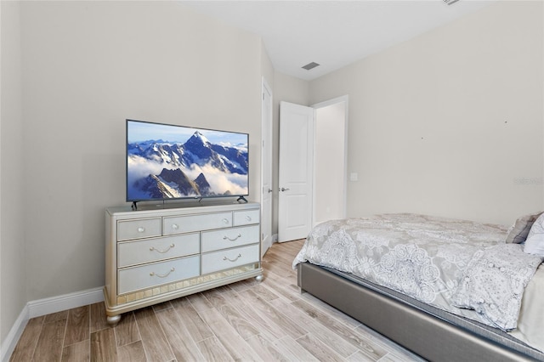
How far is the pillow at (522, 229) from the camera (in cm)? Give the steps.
Edges: (506, 242), (543, 212)
True span ≈ 29.2 cm
Span in pixels = √((543 − 506)² + (242 − 212)²) = 48 px
Focal length ≈ 250 px
Depth = focal length × true span ÷ span in pixels = 250 × 29.2 ÷ 48 = 152.1 cm
